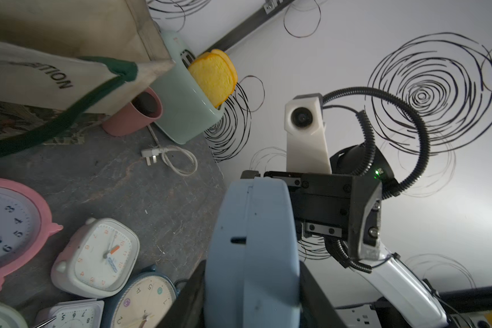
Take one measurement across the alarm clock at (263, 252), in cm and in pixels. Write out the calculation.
True size ≈ 3.8 cm
Opposite edges: (208, 252), (297, 252)
Size in the image = 297 − 208 = 89 px
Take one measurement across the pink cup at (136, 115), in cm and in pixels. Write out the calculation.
True size ≈ 11.9 cm
Opposite edges: (110, 134), (159, 99)
Size in the image = √((159 − 110)² + (134 − 99)²) = 60 px
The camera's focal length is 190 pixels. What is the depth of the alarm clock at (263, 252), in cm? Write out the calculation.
Depth = focal length × true size ÷ size in the image = 190 × 3.8 ÷ 89 = 8.1 cm
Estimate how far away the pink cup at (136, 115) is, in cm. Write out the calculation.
Depth = focal length × true size ÷ size in the image = 190 × 11.9 ÷ 60 = 37.7 cm
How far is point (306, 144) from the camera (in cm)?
20.5
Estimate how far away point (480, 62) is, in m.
0.524
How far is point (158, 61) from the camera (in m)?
0.245
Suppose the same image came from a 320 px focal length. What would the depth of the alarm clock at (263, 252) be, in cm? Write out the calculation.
Depth = focal length × true size ÷ size in the image = 320 × 3.8 ÷ 89 = 13.7 cm
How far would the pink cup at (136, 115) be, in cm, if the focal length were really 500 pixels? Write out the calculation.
Depth = focal length × true size ÷ size in the image = 500 × 11.9 ÷ 60 = 99.2 cm
